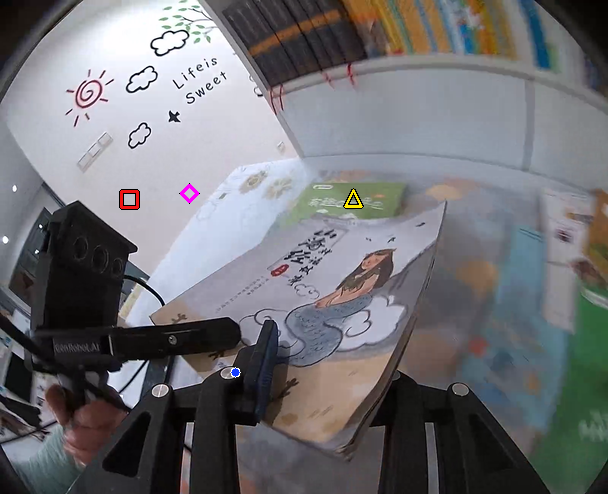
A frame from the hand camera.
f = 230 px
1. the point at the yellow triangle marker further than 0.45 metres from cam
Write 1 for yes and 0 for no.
0
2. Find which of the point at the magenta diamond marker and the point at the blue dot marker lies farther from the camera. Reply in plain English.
Farther: the point at the magenta diamond marker
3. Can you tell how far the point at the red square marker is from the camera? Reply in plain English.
It's about 1.00 metres away.
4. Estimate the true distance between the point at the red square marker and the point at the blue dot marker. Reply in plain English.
About 1.40 metres.
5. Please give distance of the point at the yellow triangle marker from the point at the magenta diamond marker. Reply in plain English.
Looks like 1.27 metres.
